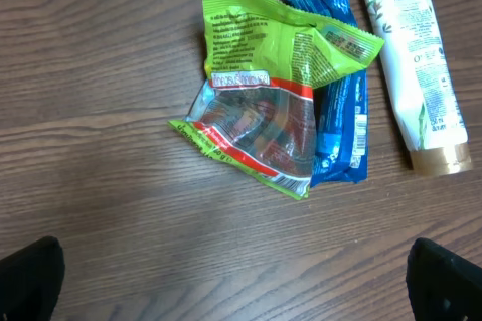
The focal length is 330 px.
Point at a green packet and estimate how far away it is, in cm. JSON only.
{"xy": [284, 49], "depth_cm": 24.6}
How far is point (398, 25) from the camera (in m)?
0.30
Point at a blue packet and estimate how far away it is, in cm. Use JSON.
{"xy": [340, 164], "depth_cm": 28.7}
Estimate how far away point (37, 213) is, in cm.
26.8
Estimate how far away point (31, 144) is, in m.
0.27
